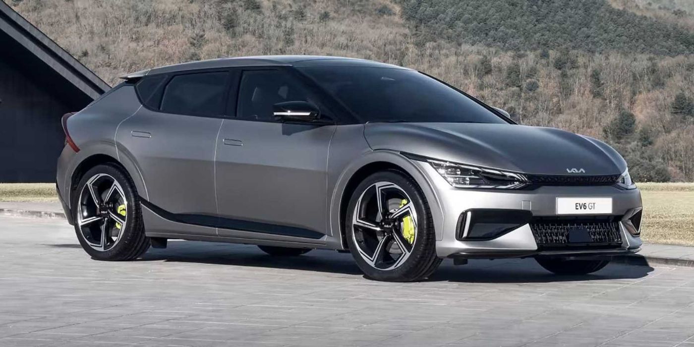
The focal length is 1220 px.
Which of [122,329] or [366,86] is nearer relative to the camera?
[122,329]

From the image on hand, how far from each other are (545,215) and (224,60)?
3.33m

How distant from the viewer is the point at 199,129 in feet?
32.9

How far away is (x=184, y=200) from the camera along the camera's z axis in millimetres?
10102

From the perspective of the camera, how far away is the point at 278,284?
8.86m

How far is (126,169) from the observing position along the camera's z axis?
10539mm

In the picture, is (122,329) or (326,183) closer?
(122,329)

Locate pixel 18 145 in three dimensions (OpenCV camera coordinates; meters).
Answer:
(-8.49, -0.71, 31.38)

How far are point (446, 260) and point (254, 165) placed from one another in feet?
8.10

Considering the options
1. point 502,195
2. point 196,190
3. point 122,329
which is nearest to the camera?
point 122,329

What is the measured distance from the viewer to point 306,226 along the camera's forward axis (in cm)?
930

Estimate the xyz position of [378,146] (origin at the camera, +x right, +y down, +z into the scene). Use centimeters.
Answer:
(23, -20, 883)

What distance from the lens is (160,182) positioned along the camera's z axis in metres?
10.2

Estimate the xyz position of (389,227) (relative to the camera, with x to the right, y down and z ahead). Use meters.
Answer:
(0.31, 0.39, 8.79)

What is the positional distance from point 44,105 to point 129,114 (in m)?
21.3

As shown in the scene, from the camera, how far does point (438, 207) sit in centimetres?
847

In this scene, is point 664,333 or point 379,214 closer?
point 664,333

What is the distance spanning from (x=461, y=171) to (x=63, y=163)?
4223 mm

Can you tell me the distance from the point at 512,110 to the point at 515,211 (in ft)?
235

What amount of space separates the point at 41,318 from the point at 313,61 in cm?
384

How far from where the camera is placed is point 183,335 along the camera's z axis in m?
6.39

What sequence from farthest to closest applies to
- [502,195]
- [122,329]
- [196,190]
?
[196,190] > [502,195] > [122,329]

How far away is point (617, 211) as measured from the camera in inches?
348
